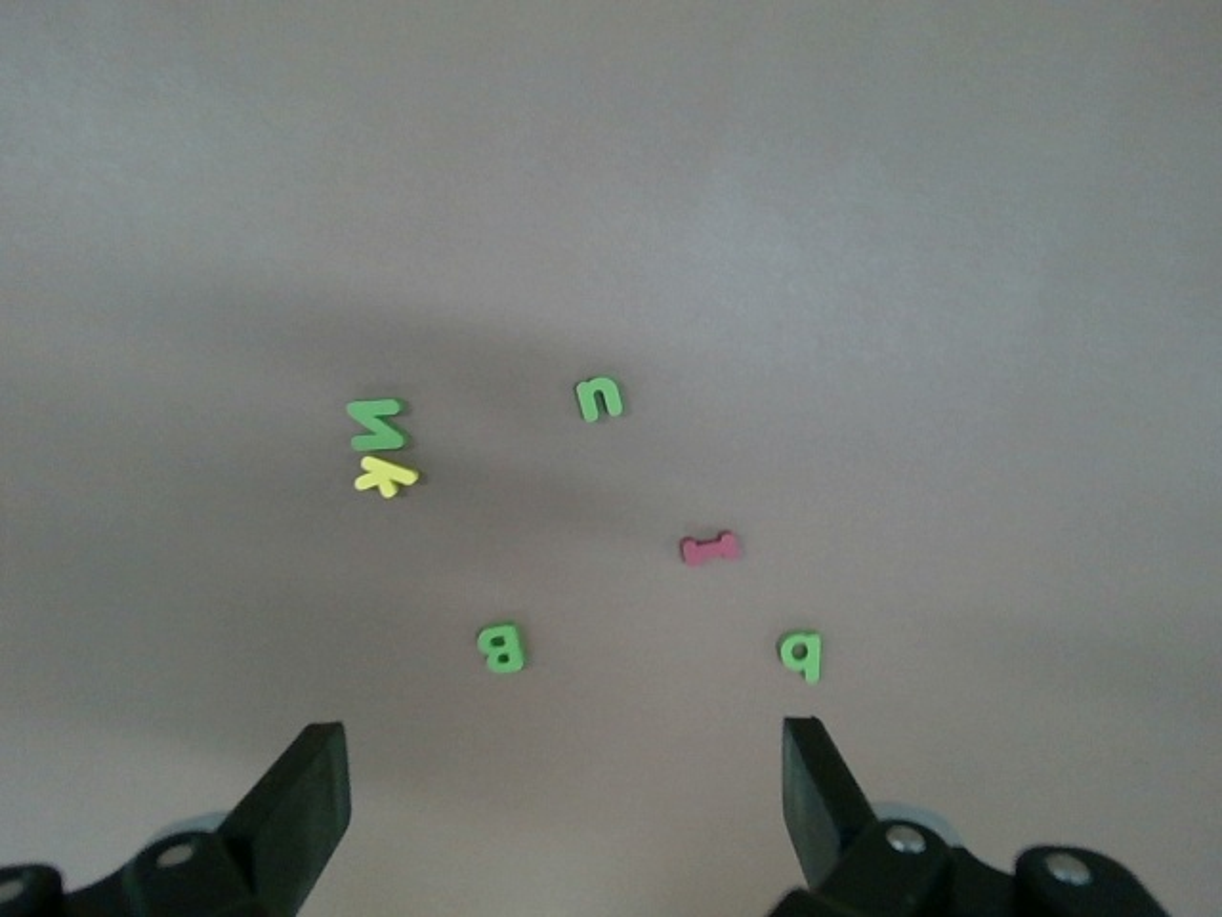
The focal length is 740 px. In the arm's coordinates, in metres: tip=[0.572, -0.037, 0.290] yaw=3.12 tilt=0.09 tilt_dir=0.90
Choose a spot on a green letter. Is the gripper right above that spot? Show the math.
Green letter: pixel (499, 640)
Spot straight below the gripper: (617, 472)
Offset right in the picture ≈ -0.077 m
Offset up in the picture ≈ -0.109 m
Picture right, in the arm's axes = (cos(yaw), sin(yaw)) = (cos(3.12), sin(3.12)) = (-1.000, 0.022)
Picture up, in the arm's axes = (-sin(yaw), cos(yaw)) = (-0.022, -1.000)
Move = offset right × picture right + offset up × picture up = -0.077 × (-1.000, 0.022) + (-0.109) × (-0.022, -1.000) = (0.079, 0.107) m
New position = tip + move = (0.572, -0.037) + (0.079, 0.107) = (0.651, 0.070) m
Distance to move = √(0.079² + 0.107²) = 0.133 m
Lined up (within 0.02 m)? 0.133 ≥ 0.02, so no
